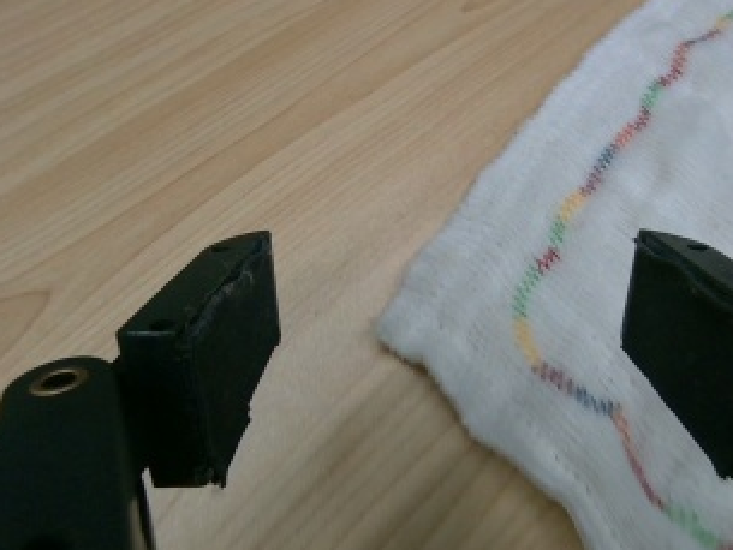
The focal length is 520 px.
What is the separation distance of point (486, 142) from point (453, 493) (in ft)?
0.356

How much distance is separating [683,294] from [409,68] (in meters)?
0.138

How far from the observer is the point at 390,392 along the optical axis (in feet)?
0.436

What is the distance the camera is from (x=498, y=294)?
0.143 meters

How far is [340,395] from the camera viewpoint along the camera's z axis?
0.134m

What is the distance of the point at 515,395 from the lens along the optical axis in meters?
0.129

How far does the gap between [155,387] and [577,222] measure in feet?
0.411

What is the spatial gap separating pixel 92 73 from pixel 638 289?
0.197 metres

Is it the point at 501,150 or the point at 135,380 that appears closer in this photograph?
the point at 135,380

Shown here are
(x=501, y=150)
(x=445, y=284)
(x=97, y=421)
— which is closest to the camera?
(x=97, y=421)

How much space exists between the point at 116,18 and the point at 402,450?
19.7cm

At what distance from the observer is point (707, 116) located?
16.8 cm

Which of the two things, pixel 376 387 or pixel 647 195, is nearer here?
pixel 376 387

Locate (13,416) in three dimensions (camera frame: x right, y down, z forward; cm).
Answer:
(-4.2, 1.7, 6.6)

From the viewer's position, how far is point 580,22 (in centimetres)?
19.5

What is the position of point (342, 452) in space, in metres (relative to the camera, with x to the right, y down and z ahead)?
(-0.006, 0.043, 0.127)

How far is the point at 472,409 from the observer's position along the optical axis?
0.422ft

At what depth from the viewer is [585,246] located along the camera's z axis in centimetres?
14.8

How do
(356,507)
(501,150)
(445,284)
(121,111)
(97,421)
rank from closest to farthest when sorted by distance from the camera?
1. (97,421)
2. (356,507)
3. (445,284)
4. (501,150)
5. (121,111)

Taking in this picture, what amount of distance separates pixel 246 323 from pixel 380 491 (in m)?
0.058

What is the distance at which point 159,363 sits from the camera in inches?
2.84

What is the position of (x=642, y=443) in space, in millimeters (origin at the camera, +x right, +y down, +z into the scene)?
(67, 41, 121)

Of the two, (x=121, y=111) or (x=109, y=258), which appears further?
(x=121, y=111)
